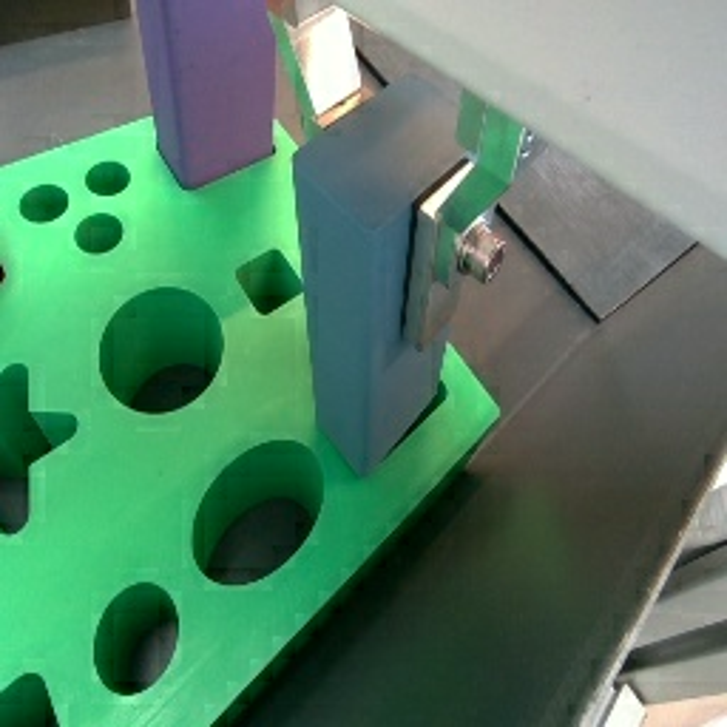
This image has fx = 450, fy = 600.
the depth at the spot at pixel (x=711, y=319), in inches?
approx. 6.8 in
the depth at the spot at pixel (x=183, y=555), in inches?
approx. 6.4 in
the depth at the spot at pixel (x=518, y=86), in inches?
approx. 2.7 in
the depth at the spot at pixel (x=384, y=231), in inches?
approx. 4.2 in
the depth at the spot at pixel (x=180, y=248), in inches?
approx. 8.8 in
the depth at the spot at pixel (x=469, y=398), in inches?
approx. 8.5 in
